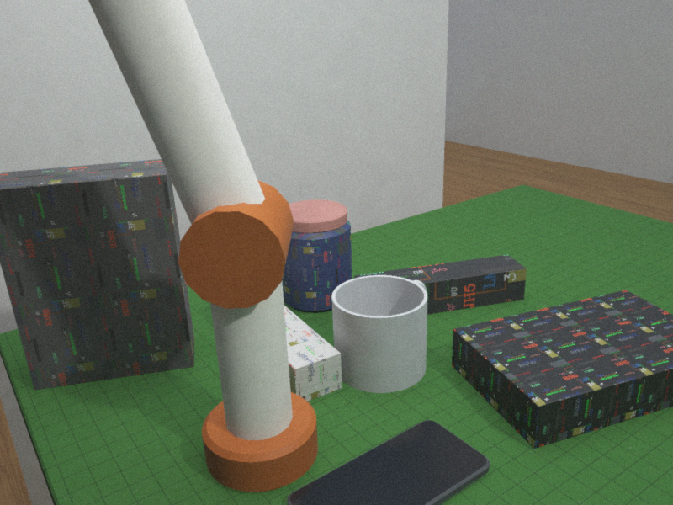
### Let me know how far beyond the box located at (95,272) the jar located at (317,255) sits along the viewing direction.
From the viewpoint, the jar located at (317,255) is farther than the box located at (95,272) by approximately 119 mm.

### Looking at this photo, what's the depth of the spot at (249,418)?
The distance from the camera to the spot at (249,418) is 440 mm.

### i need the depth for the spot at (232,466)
Measured from the camera, the spot at (232,466) is 436 mm away.

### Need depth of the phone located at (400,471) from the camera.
From the lens, the phone located at (400,471) is about 449 mm away.

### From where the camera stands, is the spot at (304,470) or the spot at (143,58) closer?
Comparing how far the spot at (304,470) and the spot at (143,58) are from the camera, the nearer is the spot at (143,58).

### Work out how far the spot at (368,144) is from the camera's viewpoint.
Along the camera's viewing axis, the spot at (368,144) is 1183 mm out.

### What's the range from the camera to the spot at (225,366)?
The camera is separated from the spot at (225,366) by 429 mm.

